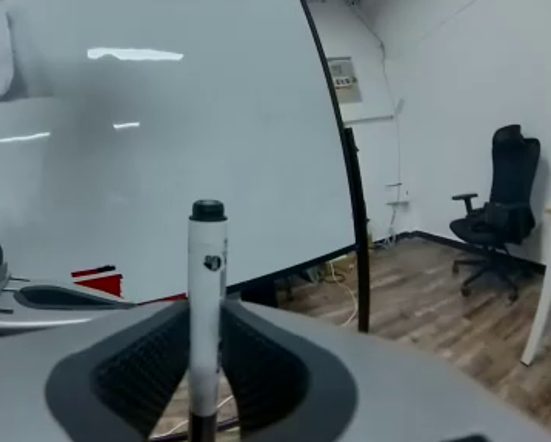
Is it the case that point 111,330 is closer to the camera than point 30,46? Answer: Yes.
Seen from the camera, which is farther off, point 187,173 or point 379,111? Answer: Point 379,111 is further away.
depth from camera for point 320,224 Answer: I'd say 60.5 cm.
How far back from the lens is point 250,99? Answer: I'd say 48.2 cm.
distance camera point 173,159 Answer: Roughly 41.8 cm from the viewpoint.
